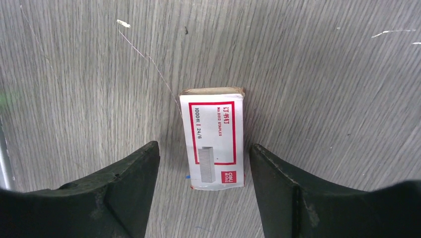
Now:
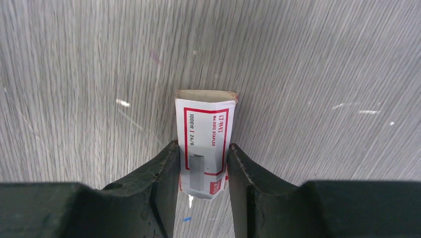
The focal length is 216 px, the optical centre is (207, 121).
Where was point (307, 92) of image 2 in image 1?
[336, 12]
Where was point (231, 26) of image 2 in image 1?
out of view
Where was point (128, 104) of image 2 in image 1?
[129, 25]
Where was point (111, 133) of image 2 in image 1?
[113, 59]
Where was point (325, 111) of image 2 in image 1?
[362, 41]
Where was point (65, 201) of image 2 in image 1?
on the gripper
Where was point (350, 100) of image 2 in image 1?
[400, 26]
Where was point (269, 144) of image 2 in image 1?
[286, 85]
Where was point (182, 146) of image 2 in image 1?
moved
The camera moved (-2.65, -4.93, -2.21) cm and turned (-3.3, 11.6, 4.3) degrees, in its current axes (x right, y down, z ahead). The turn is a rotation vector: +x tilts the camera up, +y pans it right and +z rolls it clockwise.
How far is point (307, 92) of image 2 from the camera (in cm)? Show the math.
Match in image 1: (336, 12)
Lens distortion: small
With the camera's turn undone = (336, 12) rotated by (3.3, -11.6, -4.3) degrees = (277, -1)
Parallax in y = -1 - 92 = -93 px
Pixels from centre = -1 - 121 = -122 px
Depth = (focal length * move down - pixels from centre * move ahead) / parallax = (216 * (-4.93) - (-122) * (-2.21)) / (-93) = (-1064.88 - 269.62) / (-93) = -1334.5 / (-93) = 14.3 cm
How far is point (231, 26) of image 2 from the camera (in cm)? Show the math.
Match in image 1: out of view, so can't triangulate
Estimated depth ≈ 11.9 cm
